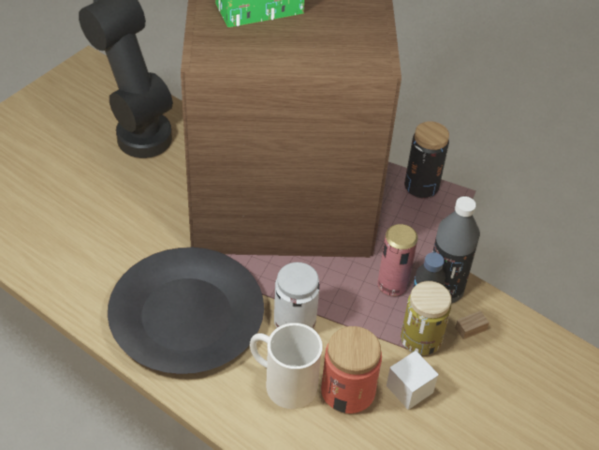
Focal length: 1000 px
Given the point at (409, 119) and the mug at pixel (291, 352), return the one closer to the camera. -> The mug at pixel (291, 352).
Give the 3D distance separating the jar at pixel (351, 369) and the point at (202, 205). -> 1.3 feet.
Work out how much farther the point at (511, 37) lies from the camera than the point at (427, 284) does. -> 6.2 feet.
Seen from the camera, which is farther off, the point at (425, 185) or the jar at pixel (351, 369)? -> The point at (425, 185).
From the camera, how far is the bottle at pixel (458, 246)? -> 5.2 feet.
